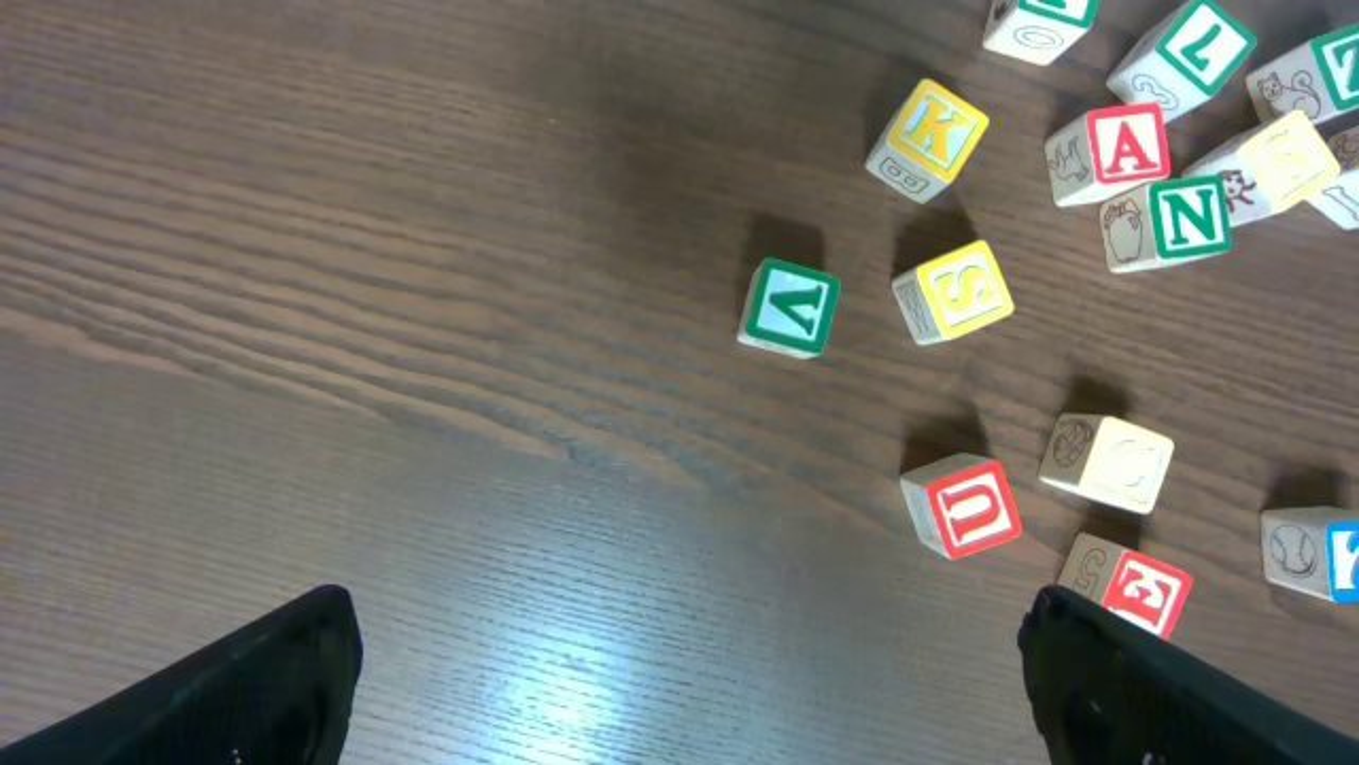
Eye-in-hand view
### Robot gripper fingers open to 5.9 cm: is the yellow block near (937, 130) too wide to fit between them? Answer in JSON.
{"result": false}

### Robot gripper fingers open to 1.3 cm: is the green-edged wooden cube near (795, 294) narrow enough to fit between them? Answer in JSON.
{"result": false}

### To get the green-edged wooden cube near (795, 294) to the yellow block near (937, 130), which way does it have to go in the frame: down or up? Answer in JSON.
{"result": "up"}

